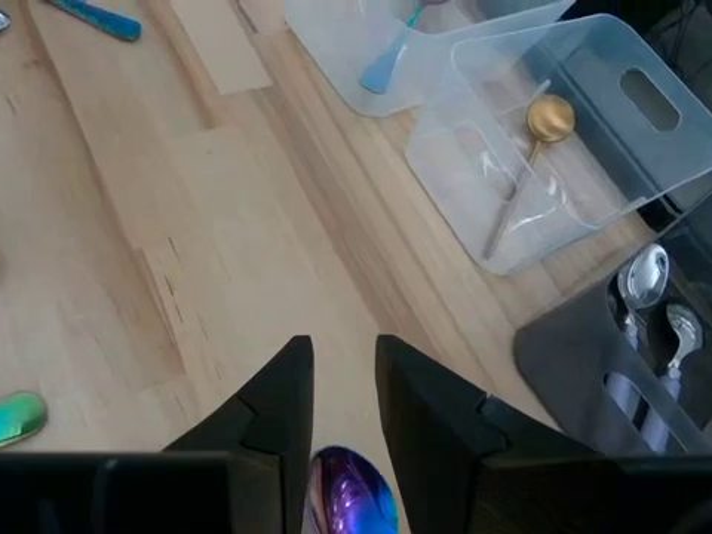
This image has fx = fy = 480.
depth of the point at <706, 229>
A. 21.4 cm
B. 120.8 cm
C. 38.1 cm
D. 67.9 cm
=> C.
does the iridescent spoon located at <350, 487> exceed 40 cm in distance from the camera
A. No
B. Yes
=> A.
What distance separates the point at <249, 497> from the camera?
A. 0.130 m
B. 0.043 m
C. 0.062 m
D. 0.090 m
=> B.
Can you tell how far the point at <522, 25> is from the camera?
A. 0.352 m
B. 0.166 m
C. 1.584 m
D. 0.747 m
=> A.
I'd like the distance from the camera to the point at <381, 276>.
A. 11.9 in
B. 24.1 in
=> A.
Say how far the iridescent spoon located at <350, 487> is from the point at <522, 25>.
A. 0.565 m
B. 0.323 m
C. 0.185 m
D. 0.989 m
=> B.
